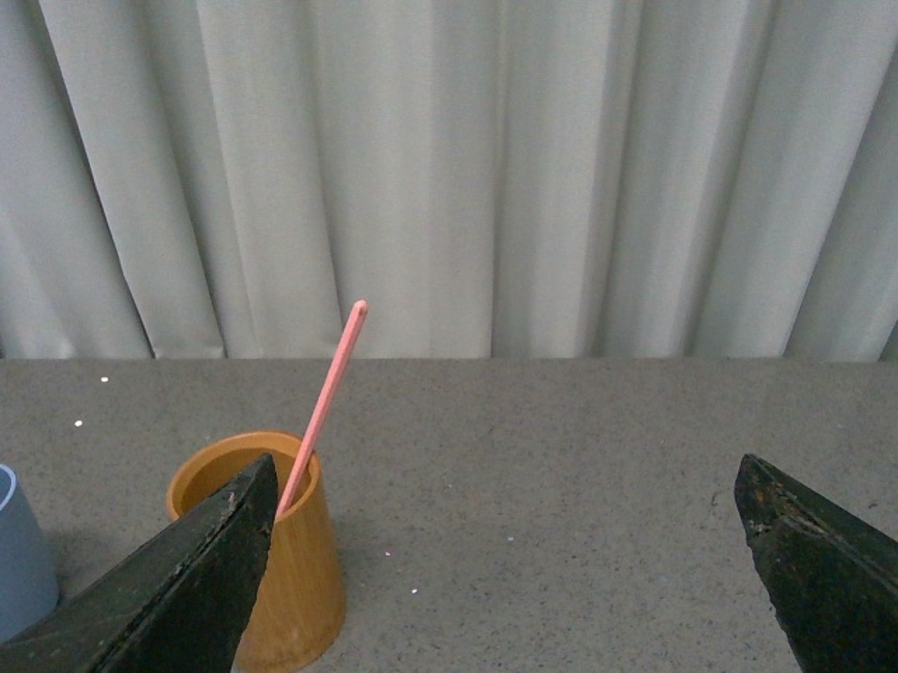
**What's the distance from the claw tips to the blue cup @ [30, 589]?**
Around 40.4 cm.

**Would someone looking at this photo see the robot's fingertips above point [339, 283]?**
No.

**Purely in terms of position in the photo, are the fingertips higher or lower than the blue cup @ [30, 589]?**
Higher.

